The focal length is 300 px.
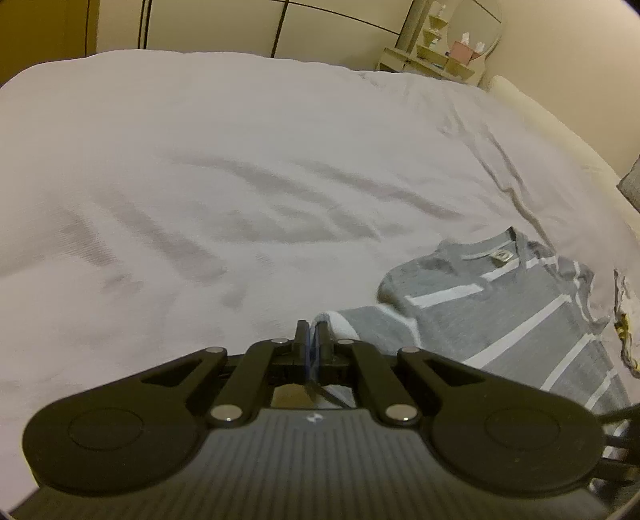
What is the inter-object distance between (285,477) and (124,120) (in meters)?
0.406

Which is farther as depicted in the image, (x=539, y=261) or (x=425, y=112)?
(x=425, y=112)

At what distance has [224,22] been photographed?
1.116 m

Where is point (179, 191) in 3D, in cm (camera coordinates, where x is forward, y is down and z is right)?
(24.0, -6.8, -12.7)

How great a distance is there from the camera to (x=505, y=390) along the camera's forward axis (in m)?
0.064

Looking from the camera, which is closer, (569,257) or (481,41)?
(569,257)

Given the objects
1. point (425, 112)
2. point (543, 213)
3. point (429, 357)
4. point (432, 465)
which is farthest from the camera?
point (425, 112)

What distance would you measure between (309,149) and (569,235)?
56.3 cm

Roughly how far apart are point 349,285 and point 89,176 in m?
0.267

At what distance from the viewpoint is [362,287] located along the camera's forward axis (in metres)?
0.260

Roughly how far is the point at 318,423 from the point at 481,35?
6.847 ft

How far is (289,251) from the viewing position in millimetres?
257

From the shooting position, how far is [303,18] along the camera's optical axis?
125.5 centimetres

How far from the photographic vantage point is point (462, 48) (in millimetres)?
1315

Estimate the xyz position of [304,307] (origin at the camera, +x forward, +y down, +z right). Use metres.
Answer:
(0.227, 0.030, -0.013)

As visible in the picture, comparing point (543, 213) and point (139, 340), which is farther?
point (543, 213)

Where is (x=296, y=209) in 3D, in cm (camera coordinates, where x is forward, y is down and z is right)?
(28.5, -5.5, -2.5)

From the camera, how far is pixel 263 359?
9.1 centimetres

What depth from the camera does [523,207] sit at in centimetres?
51.0

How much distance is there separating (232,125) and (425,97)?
0.697 meters

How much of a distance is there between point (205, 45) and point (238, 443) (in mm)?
1760

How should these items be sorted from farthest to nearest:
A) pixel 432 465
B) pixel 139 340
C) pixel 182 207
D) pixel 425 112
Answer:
1. pixel 425 112
2. pixel 182 207
3. pixel 139 340
4. pixel 432 465

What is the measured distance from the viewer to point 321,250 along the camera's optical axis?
0.273 meters
